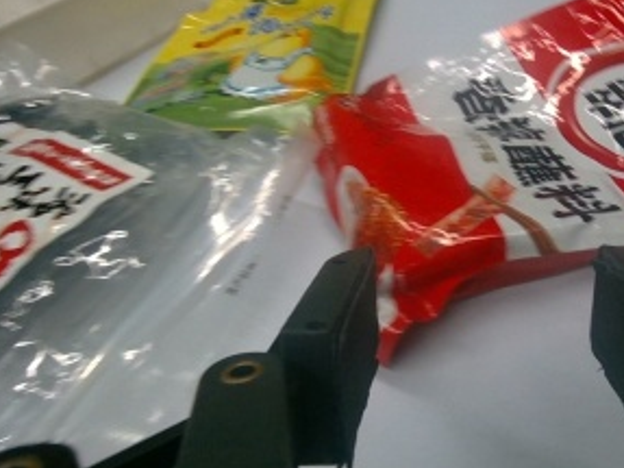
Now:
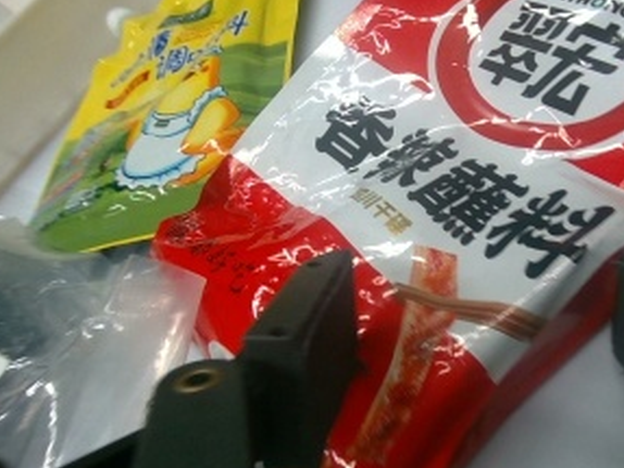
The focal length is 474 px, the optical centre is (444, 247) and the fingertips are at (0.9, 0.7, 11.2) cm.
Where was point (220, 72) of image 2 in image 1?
[311, 39]
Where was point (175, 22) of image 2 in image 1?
[265, 1]
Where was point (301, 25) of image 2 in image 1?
[372, 26]
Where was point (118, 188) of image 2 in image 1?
[223, 94]
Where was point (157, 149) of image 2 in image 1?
[257, 76]
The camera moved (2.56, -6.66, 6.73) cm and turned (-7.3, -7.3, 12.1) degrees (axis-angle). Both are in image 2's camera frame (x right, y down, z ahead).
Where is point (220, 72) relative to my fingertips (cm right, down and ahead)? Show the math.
Match in image 1: (311, 39)
Lens distortion: small
Corrected for the turn = (311, 39) rotated by (7.3, 7.3, -12.1) degrees = (320, -1)
Parallax in x = 320 − 220 = 100 px
Pixels from centre = 320 − 444 = -124 px
Depth = (focal length × move right − pixels from centre × move ahead) / parallax = (474 × 2.56 − (-124) × 6.73) / 100 = (1213.44 − (-834.52)) / 100 = 2047.96 / 100 = 20.5 cm
Right of the camera = (x − centre x) × depth / focal length = (220 − 444) × 20.5 / 474 = -9.7 cm
Down from the camera = (y − centre y) × depth / focal length = (72 − 247) × 20.5 / 474 = -7.6 cm
Offset = (right, down, depth) − fingertips = (-9.7, -7.6, 20.5) − (0.9, 0.7, 11.2) = (-10.6, -8.3, 9.3) cm
Would the fingertips close on that exact spot? no
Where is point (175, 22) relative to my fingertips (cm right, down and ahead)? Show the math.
Match in image 1: (265, 1)
Lens distortion: small
Corrected for the turn = (265, 1) rotated by (7.3, 7.3, -12.1) degrees = (267, -28)
Parallax in x = 267 − 175 = 92 px
Pixels from centre = 267 − 444 = -177 px
Depth = (focal length × move right − pixels from centre × move ahead) / parallax = (474 × 2.56 − (-177) × 6.73) / 92 = (1213.44 − (-1191.21)) / 92 = 2404.65 / 92 = 26.1 cm
Right of the camera ≈ -15.0 cm
Down from the camera ≈ -12.5 cm
Offset = (right, down, depth) − fingertips = (-15.0, -12.5, 26.1) − (0.9, 0.7, 11.2) = (-15.9, -13.2, 14.9) cm
Would the fingertips close on that exact spot? no
